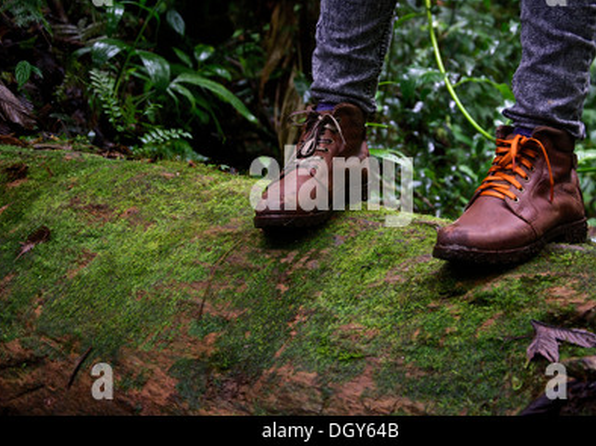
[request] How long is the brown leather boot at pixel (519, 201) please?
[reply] 10.5 inches
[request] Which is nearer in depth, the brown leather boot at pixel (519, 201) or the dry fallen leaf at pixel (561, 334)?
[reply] The dry fallen leaf
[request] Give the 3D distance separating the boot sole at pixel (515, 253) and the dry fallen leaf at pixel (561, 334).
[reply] 7.4 inches
